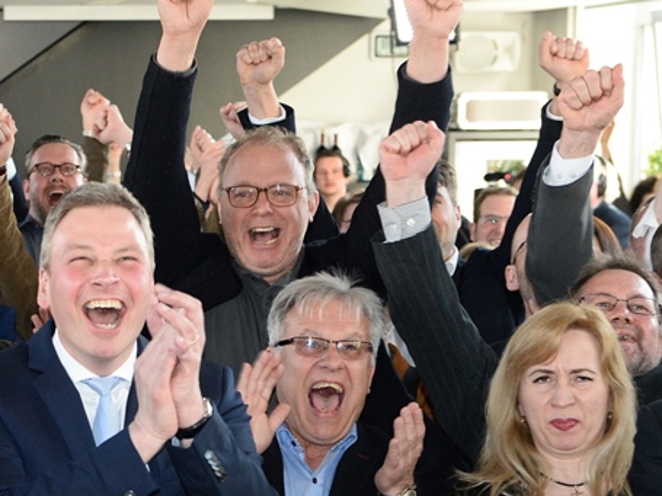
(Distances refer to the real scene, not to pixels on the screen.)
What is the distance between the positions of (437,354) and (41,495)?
1090mm

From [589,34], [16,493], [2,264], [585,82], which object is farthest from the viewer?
[589,34]

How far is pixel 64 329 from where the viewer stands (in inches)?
94.0

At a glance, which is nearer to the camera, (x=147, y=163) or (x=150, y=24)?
(x=147, y=163)

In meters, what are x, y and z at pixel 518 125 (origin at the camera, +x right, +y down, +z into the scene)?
(1.52, -0.99, 11.58)

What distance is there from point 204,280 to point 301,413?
467mm

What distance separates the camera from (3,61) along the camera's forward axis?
1157 cm

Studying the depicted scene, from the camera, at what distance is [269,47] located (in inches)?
161

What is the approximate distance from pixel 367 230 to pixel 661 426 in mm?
939

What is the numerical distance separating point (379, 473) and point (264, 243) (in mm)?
707

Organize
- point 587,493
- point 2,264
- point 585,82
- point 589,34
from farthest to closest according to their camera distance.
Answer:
1. point 589,34
2. point 2,264
3. point 585,82
4. point 587,493

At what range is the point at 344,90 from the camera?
12.2m

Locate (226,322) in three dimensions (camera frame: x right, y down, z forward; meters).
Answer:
(-0.25, 0.17, 3.32)

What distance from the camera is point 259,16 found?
33.0 feet

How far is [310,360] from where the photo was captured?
10.1 ft

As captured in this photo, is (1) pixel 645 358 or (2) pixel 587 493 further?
(1) pixel 645 358

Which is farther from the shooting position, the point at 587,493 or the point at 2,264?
the point at 2,264

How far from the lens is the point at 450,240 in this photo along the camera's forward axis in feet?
17.0

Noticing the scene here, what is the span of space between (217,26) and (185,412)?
9693mm

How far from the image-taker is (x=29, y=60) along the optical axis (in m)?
11.6

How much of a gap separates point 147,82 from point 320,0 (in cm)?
784

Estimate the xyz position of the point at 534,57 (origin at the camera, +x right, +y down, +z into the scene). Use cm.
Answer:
(176, -165, 1232)

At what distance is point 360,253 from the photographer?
340cm
